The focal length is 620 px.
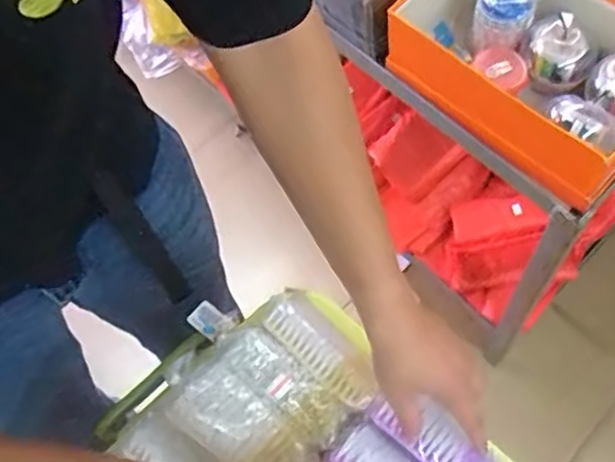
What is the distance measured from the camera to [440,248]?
1.258m

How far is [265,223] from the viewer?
1810 mm

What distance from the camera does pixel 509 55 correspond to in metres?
0.749

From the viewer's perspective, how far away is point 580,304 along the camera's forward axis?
1.468 metres

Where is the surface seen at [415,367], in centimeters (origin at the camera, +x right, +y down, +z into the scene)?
(9.5, 11.8, 52.8)

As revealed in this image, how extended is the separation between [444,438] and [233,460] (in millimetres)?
190

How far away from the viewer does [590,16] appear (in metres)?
0.726

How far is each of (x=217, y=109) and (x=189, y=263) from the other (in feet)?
3.468

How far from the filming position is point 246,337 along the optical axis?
2.122ft

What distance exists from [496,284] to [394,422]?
0.665 metres

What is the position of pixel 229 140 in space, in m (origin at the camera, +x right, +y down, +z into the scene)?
(-0.195, -0.244, 1.767)

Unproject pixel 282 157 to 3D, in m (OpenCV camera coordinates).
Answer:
(-0.014, -0.054, 0.474)

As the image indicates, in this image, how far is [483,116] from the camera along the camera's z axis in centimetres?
71.2

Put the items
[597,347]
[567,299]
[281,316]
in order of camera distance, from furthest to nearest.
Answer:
[567,299] → [597,347] → [281,316]

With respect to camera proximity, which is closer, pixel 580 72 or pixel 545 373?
pixel 580 72

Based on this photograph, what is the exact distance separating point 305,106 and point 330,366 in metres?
0.282

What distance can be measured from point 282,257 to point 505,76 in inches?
45.26

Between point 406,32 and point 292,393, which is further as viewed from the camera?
point 406,32

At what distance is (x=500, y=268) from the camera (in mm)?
1163

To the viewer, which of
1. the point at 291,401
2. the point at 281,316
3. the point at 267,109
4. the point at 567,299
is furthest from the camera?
the point at 567,299

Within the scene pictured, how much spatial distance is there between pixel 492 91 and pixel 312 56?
11.73 inches

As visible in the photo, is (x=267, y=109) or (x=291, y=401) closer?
(x=267, y=109)

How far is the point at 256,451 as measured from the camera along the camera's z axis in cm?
56.3
